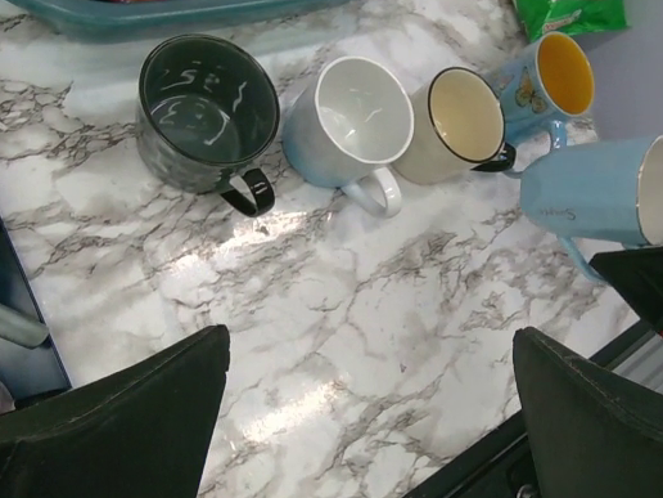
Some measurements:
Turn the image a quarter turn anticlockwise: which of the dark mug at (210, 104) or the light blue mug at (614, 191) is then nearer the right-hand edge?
the light blue mug
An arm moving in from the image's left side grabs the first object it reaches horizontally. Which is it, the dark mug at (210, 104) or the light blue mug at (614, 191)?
the dark mug
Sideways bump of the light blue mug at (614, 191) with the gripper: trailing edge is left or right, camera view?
left
